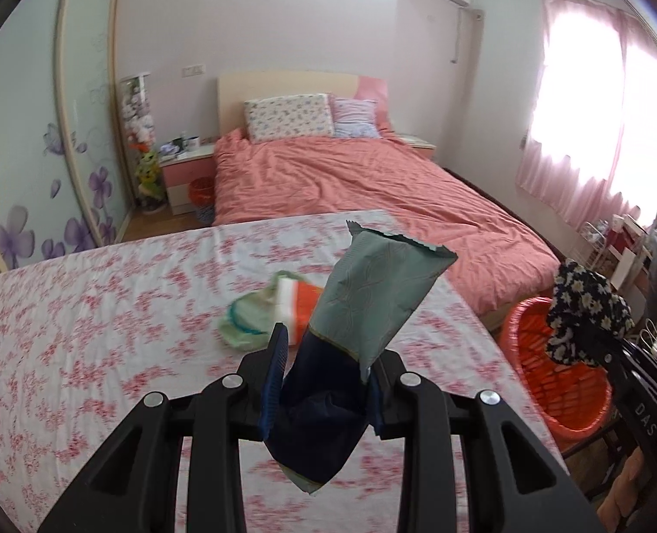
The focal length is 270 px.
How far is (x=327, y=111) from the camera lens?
6.172 feet

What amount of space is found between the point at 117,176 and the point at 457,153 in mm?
3506

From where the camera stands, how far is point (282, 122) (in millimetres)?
1772

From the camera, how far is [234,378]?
0.249 ft

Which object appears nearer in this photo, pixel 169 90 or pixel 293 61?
pixel 169 90

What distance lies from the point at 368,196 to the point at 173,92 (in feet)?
5.81

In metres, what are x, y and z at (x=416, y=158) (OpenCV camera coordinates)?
(0.645, -0.788, 1.772)

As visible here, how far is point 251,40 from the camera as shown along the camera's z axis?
1.48 m

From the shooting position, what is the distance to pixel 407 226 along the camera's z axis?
100.9cm

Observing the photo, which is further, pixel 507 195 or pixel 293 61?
pixel 507 195

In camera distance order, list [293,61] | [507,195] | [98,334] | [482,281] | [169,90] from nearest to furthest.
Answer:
[98,334] → [482,281] → [169,90] → [293,61] → [507,195]

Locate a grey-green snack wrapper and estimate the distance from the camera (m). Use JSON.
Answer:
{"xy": [376, 294], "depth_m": 0.086}

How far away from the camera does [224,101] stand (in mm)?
1664

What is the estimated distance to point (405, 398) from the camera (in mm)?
72

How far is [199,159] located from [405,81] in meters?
2.08

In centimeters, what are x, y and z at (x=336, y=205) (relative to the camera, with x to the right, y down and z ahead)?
(3.2, -25.3, 109.5)

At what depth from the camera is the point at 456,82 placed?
7.436ft

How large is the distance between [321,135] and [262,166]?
73.1cm
